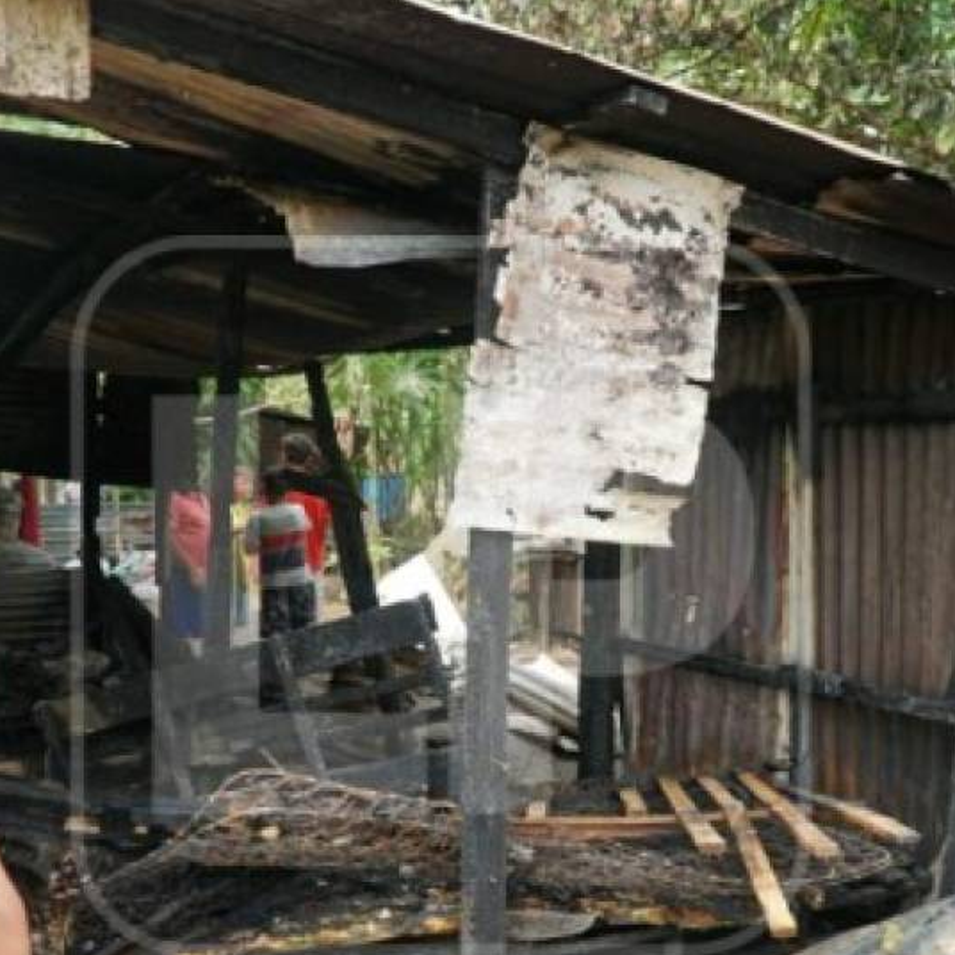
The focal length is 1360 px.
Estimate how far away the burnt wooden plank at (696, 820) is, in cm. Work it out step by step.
Edge pixels: (662, 778), (717, 854)
Physical size ≈ 35.1 cm
Size in pixels = √((717 − 662)² + (854 − 778)²) = 94 px
Depth = focal length × physical size / size in pixels = 1360 × 35.1 / 94 = 507.8 cm
